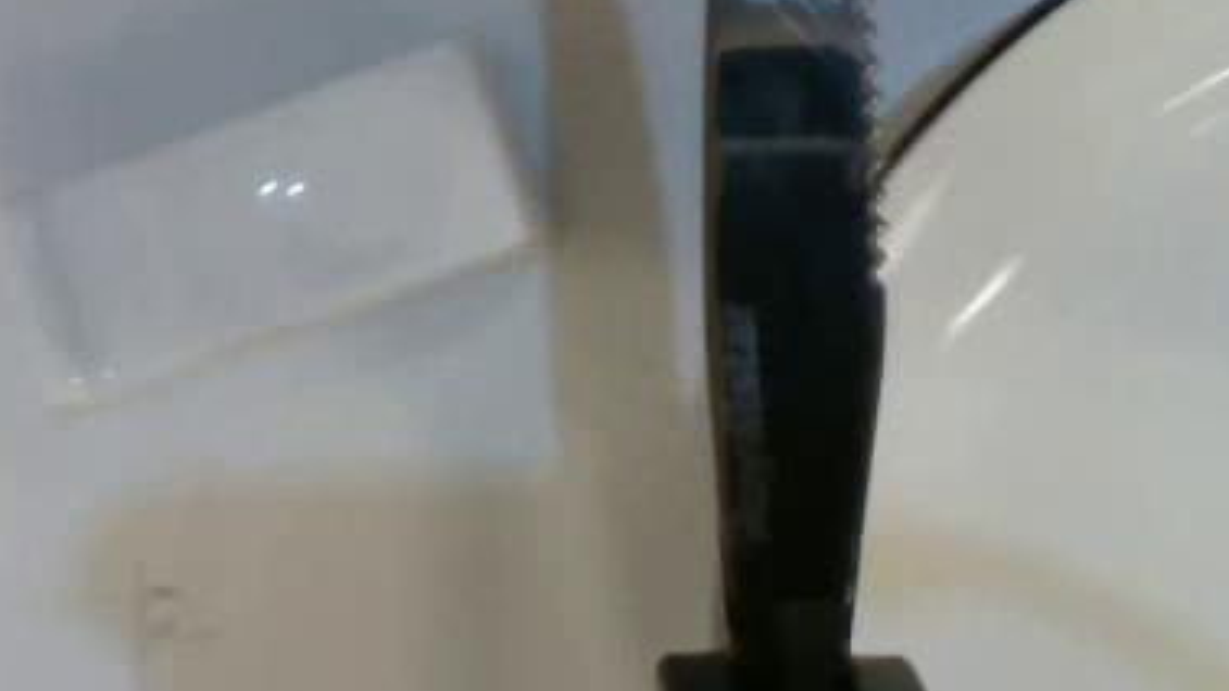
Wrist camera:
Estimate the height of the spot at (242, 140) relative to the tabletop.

approximately 1.7 centimetres

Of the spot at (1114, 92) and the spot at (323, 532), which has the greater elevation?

the spot at (1114, 92)

